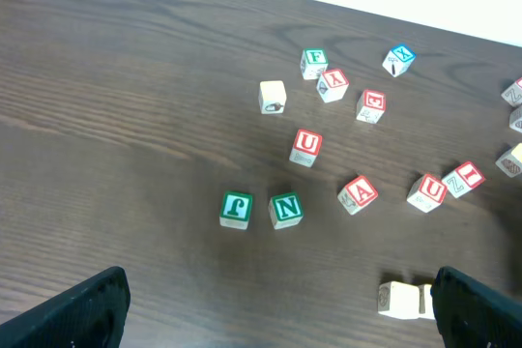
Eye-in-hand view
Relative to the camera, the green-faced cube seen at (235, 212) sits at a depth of thirty-three centimetres.
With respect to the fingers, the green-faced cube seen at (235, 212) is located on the left.
